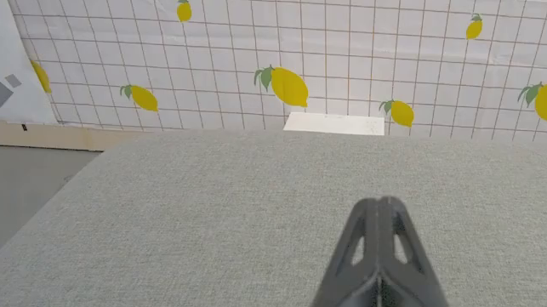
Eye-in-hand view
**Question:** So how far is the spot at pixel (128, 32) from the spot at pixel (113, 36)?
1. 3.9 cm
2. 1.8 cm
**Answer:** 1.

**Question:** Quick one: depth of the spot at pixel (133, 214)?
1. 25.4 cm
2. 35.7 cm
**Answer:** 2.

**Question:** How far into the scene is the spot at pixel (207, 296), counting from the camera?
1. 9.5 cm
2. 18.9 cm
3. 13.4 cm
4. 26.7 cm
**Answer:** 4.

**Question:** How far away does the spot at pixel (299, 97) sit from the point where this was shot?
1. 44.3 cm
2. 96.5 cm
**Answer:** 2.

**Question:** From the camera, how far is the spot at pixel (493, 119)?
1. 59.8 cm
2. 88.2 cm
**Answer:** 2.

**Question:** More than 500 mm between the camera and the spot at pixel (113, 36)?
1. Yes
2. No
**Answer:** 1.

